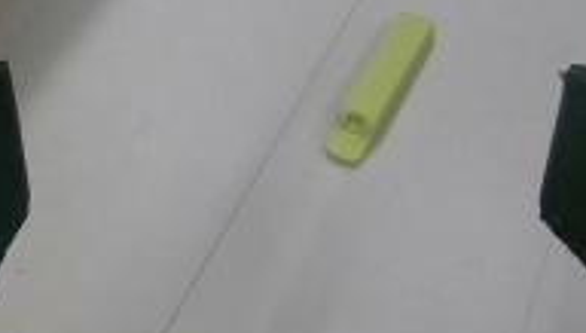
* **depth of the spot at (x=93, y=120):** 23.0 cm
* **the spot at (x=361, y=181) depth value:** 22.0 cm
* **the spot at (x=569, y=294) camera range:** 20.2 cm
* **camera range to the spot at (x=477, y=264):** 20.6 cm
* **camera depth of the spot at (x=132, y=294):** 19.8 cm
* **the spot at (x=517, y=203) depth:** 21.7 cm
